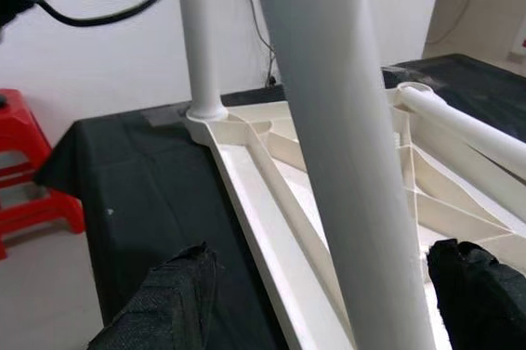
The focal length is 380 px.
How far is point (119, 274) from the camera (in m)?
0.32
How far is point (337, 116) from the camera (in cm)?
11.6
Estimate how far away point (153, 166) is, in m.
0.44
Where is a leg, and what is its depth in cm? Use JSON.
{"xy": [356, 213], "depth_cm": 12.9}
